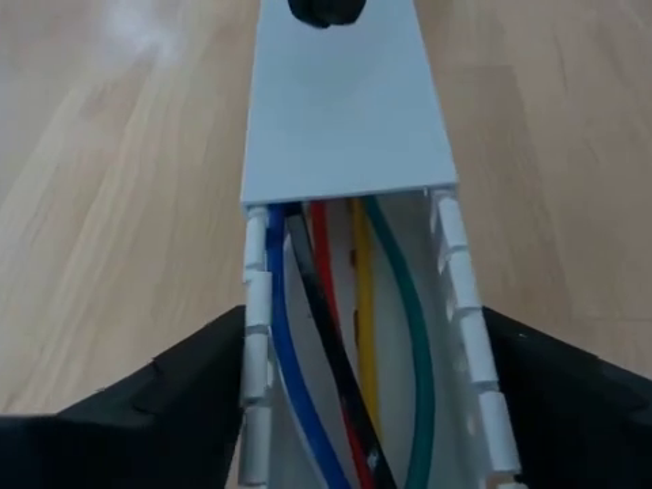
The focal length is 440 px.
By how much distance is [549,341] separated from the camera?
0.083 metres

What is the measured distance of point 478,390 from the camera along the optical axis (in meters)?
0.084

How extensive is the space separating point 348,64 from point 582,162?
0.295 ft

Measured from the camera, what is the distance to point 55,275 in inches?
6.21

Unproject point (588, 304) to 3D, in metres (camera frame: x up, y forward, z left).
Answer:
(-0.017, 0.125, -0.075)

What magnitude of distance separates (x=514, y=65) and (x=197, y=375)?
0.180m

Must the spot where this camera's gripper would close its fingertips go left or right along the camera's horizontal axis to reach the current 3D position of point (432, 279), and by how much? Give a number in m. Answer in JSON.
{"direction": "right", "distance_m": 0.023}

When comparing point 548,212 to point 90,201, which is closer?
point 548,212

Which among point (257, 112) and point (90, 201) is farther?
point (90, 201)

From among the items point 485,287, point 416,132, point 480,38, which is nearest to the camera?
point 416,132

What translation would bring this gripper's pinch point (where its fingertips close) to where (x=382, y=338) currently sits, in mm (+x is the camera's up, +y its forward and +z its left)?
(-7, 16, -6)

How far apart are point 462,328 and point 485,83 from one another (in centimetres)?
13.0

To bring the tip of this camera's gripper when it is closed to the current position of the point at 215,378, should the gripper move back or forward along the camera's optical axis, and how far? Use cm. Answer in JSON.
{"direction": "back", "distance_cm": 3.3}

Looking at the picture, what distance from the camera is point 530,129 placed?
0.539ft

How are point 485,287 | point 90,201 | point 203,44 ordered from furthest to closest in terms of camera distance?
point 203,44 → point 90,201 → point 485,287

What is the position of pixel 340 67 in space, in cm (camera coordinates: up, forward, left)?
(5.1, 12.8, -0.4)

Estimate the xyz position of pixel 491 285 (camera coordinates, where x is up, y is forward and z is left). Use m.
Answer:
(-0.013, 0.133, -0.050)

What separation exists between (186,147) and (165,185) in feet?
0.068

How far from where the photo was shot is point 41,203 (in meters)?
0.179

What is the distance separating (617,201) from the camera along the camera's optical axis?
0.142 m

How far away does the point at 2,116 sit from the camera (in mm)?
215

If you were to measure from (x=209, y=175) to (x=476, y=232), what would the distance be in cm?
10.2

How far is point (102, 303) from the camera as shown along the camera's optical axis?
148mm

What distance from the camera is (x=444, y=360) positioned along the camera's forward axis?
12.0 centimetres

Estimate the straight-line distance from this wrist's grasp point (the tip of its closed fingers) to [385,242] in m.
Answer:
0.037

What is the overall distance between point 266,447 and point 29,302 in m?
0.119
